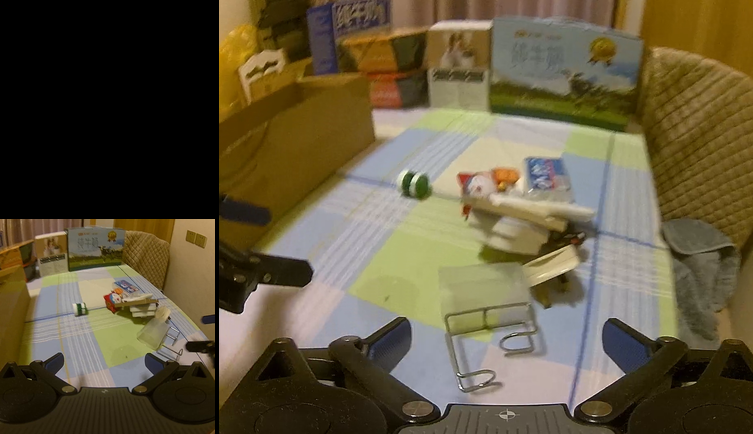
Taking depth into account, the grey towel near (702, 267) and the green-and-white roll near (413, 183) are 0.631m apart.
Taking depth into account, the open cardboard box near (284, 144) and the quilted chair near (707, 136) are 0.791m apart.
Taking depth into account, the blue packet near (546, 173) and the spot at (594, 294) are 0.163m apart.
